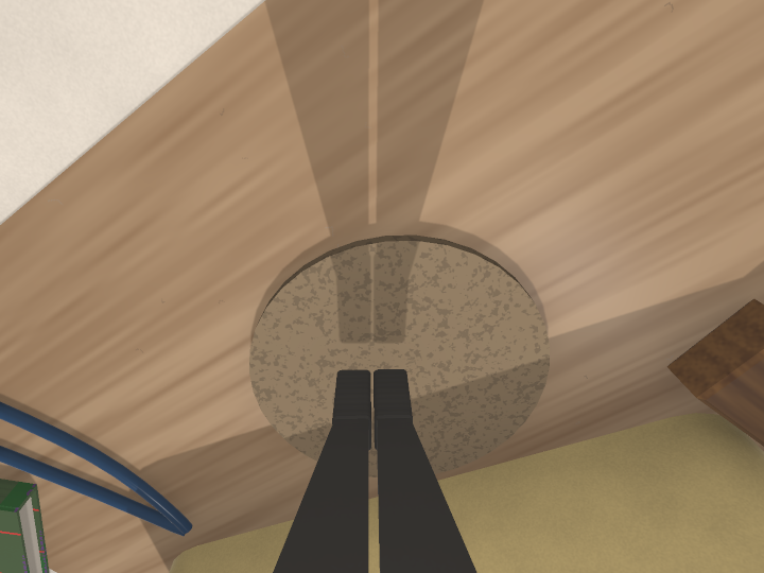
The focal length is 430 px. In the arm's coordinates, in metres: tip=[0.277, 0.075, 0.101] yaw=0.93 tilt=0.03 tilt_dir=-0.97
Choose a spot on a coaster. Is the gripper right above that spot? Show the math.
Coaster: pixel (414, 326)
Going straight down, the gripper lands at: (372, 359)
Offset right in the picture ≈ 0.012 m
Offset up in the picture ≈ 0.012 m
Picture right, in the arm's axes = (cos(yaw), sin(yaw)) = (cos(0.93), sin(0.93)) = (0.598, 0.802)
Picture up, in the arm's axes = (-sin(yaw), cos(yaw)) = (-0.802, 0.598)
Move = offset right * picture right + offset up * picture up = 0.012 * (0.598, 0.802) + 0.012 * (-0.802, 0.598) = (-0.002, 0.017) m
New position = tip + move = (0.277, 0.075) + (-0.002, 0.017) = (0.275, 0.092) m
Distance to move = sqrt((-0.002)^2 + 0.017^2) = 0.017 m
Lined up (within 0.02 m)? 0.017 < 0.02, so yes
